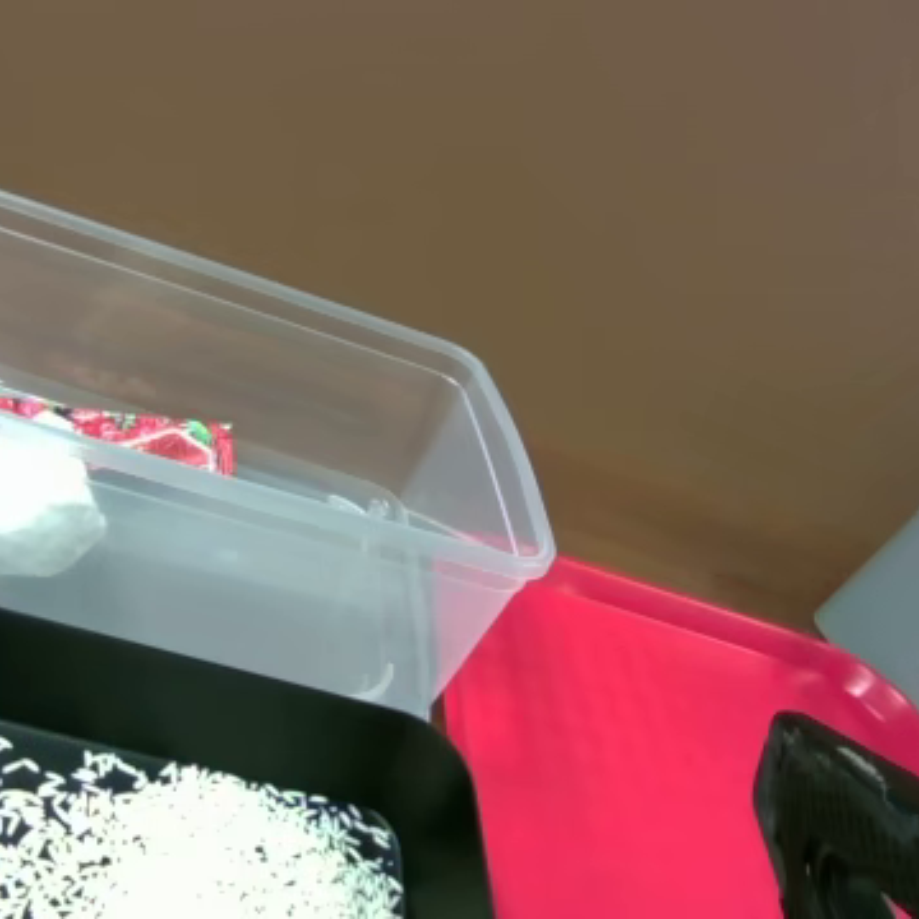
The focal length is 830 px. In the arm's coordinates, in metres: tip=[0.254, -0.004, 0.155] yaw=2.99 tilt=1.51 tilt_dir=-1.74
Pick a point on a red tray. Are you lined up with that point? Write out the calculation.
Red tray: pixel (624, 685)
Spot straight below the gripper: below the image
Error right in the image ≈ 0.201 m
Error up in the image ≈ 0.236 m
Image right, in the arm's axes = (cos(yaw), sin(yaw)) = (cos(2.99), sin(2.99)) = (-0.989, 0.151)
Image up, in the arm's axes = (-sin(yaw), cos(yaw)) = (-0.151, -0.989)
Move = error right × image right + error up × image up = 0.201 × (-0.989, 0.151) + 0.236 × (-0.151, -0.989) = (-0.234, -0.203) m
New position = tip + move = (0.254, -0.004) + (-0.234, -0.203) = (0.020, -0.207) m
Distance to move = √((-0.234)² + (-0.203)²) = 0.310 m
Lined up (within 0.02 m)? 0.310 ≥ 0.02, so no
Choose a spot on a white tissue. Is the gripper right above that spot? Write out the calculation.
White tissue: pixel (16, 522)
Spot straight below the gripper: below the image
Error right in the image ≈ -0.076 m
Error up in the image ≈ 0.148 m
Image right, in the arm's axes = (cos(yaw), sin(yaw)) = (cos(2.99), sin(2.99)) = (-0.989, 0.151)
Image up, in the arm's axes = (-sin(yaw), cos(yaw)) = (-0.151, -0.989)
Move = error right × image right + error up × image up = -0.076 × (-0.989, 0.151) + 0.148 × (-0.151, -0.989) = (0.053, -0.158) m
New position = tip + move = (0.254, -0.004) + (0.053, -0.158) = (0.307, -0.162) m
Distance to move = √(0.053² + (-0.158)²) = 0.167 m
Lined up (within 0.02 m)? 0.167 ≥ 0.02, so no
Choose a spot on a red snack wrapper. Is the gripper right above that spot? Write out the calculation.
Red snack wrapper: pixel (174, 437)
Spot straight below the gripper: below the image
Error right in the image ≈ -0.046 m
Error up in the image ≈ 0.302 m
Image right, in the arm's axes = (cos(yaw), sin(yaw)) = (cos(2.99), sin(2.99)) = (-0.989, 0.151)
Image up, in the arm's axes = (-sin(yaw), cos(yaw)) = (-0.151, -0.989)
Move = error right × image right + error up × image up = -0.046 × (-0.989, 0.151) + 0.302 × (-0.151, -0.989) = (0.000, -0.306) m
New position = tip + move = (0.254, -0.004) + (0.000, -0.306) = (0.254, -0.310) m
Distance to move = √(0.000² + (-0.306)²) = 0.306 m
Lined up (within 0.02 m)? 0.306 ≥ 0.02, so no
